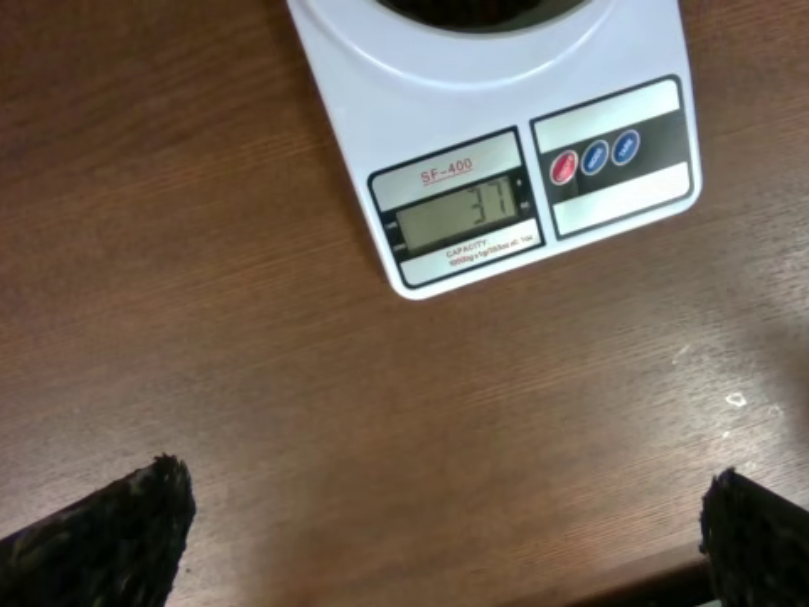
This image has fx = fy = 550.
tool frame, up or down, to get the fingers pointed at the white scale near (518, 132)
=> It's up in the gripper's frame.
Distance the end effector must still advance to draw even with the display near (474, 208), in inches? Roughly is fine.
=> Something like 7 inches.
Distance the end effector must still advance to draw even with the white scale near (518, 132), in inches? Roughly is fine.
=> Something like 7 inches.
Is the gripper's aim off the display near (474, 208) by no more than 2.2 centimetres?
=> Yes.
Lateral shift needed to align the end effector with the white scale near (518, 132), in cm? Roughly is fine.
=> It's 3 centimetres to the right.
